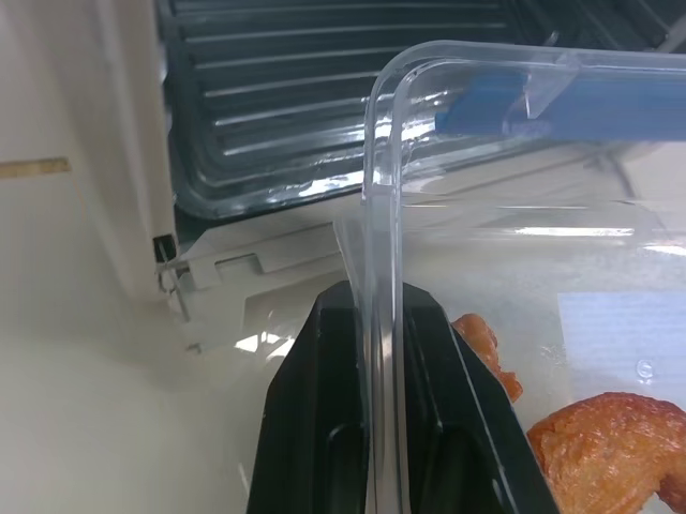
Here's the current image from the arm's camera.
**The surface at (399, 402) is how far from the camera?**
The camera is 0.069 m from the surface at (399, 402).

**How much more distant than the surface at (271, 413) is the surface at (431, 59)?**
Around 0.030 m deeper.

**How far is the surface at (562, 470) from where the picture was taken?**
0.102 m or so.

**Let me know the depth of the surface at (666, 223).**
The camera is 0.157 m from the surface at (666, 223).

